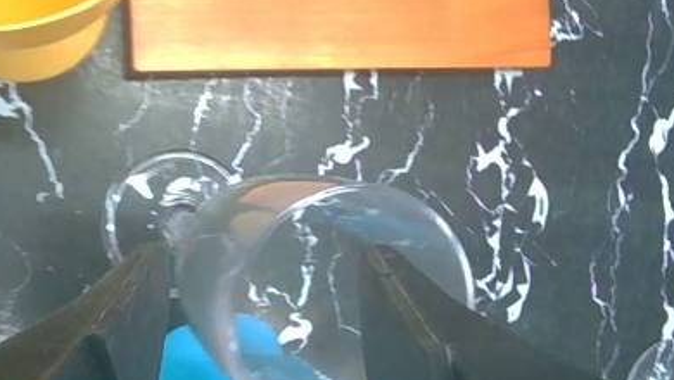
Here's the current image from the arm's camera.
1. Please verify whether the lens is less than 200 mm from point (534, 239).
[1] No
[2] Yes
1
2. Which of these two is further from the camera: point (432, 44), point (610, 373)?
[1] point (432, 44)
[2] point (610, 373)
2
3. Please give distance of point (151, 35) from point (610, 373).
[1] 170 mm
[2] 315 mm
2
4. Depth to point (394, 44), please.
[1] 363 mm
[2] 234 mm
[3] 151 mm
1
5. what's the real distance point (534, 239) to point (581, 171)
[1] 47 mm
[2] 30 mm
1
